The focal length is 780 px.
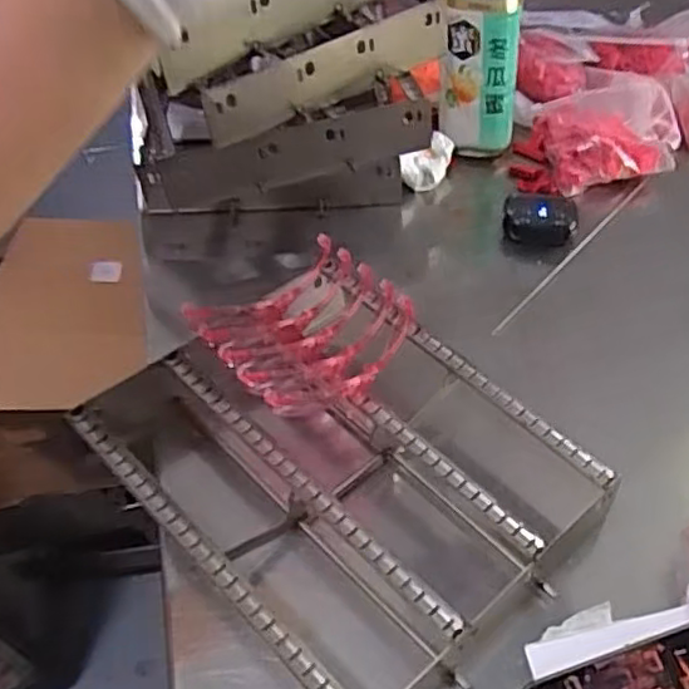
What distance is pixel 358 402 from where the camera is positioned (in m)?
0.569

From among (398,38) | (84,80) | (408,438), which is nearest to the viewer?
(84,80)

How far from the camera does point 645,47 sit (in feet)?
2.807

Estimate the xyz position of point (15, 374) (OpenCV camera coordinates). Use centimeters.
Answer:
(-33.0, 3.3, 86.6)

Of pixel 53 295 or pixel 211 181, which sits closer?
pixel 211 181

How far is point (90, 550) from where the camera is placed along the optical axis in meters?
1.346

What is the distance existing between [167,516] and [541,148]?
1.841ft

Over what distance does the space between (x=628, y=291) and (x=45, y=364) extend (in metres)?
0.603

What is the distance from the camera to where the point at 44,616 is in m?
1.369

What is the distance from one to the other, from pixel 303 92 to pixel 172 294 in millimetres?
309

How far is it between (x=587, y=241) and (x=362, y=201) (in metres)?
0.231

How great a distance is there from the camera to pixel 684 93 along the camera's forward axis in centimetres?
84.6

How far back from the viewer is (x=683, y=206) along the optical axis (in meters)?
0.808

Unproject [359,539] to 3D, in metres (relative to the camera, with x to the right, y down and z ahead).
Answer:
(0.012, 0.124, 0.494)

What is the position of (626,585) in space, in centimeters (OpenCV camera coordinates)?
(24.9, 21.3, 64.7)

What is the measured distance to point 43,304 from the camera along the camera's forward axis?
979 millimetres

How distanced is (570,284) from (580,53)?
319 mm

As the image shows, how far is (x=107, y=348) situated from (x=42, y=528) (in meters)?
0.463

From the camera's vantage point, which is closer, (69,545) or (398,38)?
(398,38)

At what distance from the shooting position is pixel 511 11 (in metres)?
0.723

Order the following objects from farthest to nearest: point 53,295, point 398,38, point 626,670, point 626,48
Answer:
point 53,295, point 626,48, point 398,38, point 626,670

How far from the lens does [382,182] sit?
0.783 metres

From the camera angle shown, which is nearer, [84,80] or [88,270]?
[84,80]
